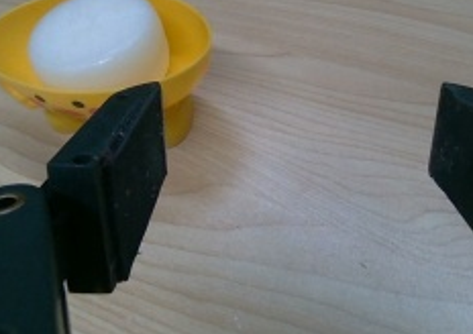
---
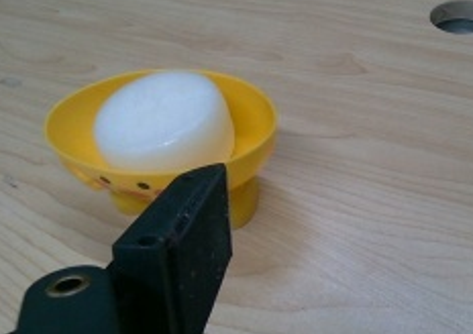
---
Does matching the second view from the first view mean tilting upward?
Yes
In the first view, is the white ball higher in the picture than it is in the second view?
Yes
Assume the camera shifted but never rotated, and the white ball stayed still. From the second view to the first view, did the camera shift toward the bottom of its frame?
Yes
